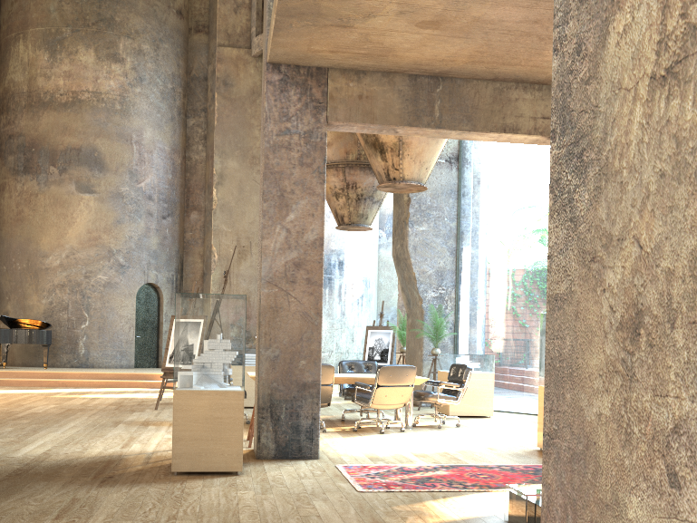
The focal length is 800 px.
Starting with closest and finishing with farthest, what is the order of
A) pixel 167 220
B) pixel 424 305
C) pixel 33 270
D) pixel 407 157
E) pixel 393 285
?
pixel 407 157
pixel 424 305
pixel 33 270
pixel 167 220
pixel 393 285

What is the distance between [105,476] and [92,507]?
4.06 feet

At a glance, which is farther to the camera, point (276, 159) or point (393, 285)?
point (393, 285)

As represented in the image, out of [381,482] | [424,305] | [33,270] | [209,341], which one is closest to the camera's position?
[381,482]

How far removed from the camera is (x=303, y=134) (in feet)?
26.2

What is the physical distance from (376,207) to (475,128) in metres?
9.23

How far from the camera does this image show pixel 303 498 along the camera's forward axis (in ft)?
18.8

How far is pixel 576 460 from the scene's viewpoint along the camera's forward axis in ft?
3.69

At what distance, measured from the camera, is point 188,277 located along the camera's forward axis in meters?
22.8

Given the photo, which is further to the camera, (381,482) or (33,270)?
(33,270)

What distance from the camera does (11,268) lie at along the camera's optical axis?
20.9 metres

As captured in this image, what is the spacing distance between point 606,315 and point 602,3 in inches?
17.2

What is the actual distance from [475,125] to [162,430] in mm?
5226

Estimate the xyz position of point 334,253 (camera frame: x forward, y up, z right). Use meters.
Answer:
(21.73, 0.21, -0.37)

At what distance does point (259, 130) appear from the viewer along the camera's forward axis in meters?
15.0

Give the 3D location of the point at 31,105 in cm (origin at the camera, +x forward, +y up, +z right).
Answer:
(2103, 396, -813)

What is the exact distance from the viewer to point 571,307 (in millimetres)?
1179

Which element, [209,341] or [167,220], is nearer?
[167,220]

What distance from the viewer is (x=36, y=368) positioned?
1950 cm

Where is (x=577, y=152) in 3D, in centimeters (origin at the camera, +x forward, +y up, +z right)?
(119, 16, 34)

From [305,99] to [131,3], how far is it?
50.6 ft

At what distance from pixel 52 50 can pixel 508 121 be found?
53.0 feet

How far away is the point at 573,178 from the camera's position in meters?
1.20
